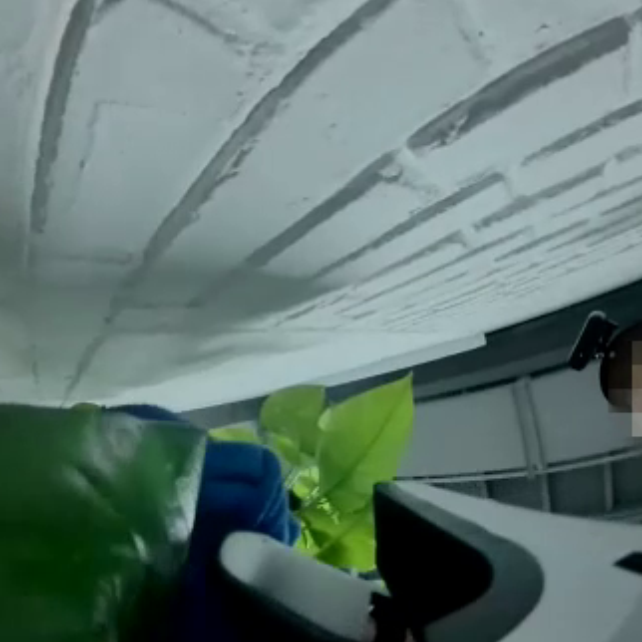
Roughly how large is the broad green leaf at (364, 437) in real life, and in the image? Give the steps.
Real size ≈ 15.7 cm
Edge pixels: (364, 393), (364, 505)
Size in the image = 505 - 393 = 112 px
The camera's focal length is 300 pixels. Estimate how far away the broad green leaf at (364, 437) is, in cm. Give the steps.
Distance = focal length · real size / size in the image = 300 · 15.7 / 112 = 42.1 cm
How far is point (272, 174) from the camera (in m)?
0.129
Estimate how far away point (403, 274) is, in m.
0.306
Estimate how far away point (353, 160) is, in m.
0.129
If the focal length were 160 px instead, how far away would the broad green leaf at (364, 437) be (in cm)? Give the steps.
Distance = focal length · real size / size in the image = 160 · 15.7 / 112 = 22.4 cm
